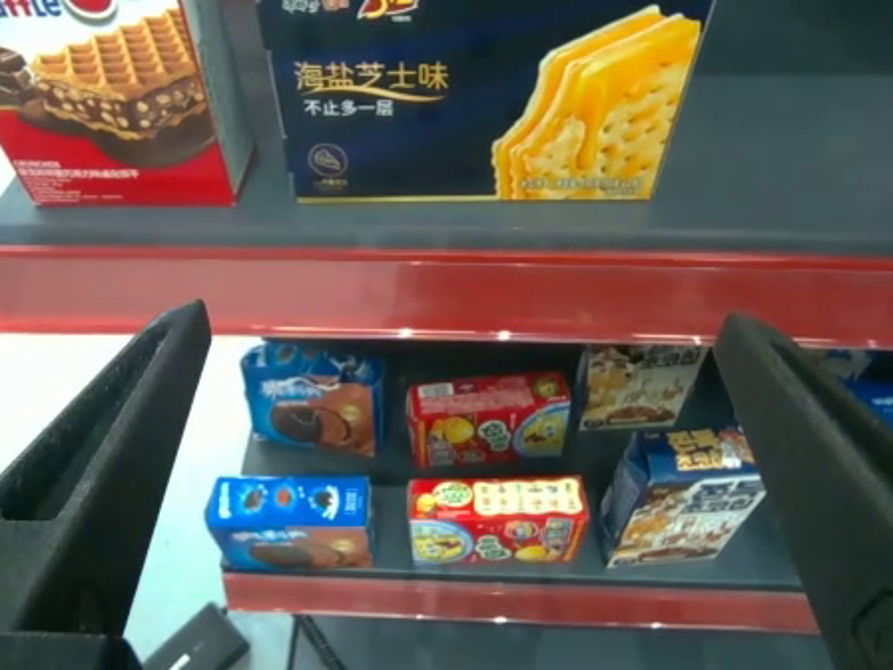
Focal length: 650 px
i need the depth for the wafer box located at 479,98
Roughly is fine. Tell me briefly.
=> 24 centimetres.
Longest side of the dark blue cracker box located at 288,525 — how long? Roughly is fine. Tell me briefly.
=> I'd put the dark blue cracker box located at 288,525 at 12 centimetres.
For my depth test, please say which of the dark blue cracker box located at 288,525 and the red shelf lip located at 577,296 is the farther object. Tell me briefly.
=> The farther one is the dark blue cracker box.
What is the Euclidean distance between the red shelf lip located at 577,296 and the wafer box located at 479,98? Roughly is fine. Tell me briefly.
=> 9 centimetres
